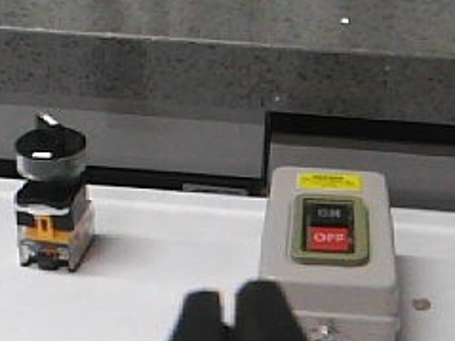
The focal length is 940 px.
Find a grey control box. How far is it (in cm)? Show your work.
Position in the image: (326, 246)
Edges: (259, 272), (395, 272)
Span in the image = 395 - 259 = 136 px
True span ≈ 5.5 cm
Distance = focal length * true span / span in the image = 940 * 5.5 / 136 = 38.0 cm
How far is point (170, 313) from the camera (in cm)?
43.7
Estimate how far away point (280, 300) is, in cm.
10.5
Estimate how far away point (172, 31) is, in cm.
51.3
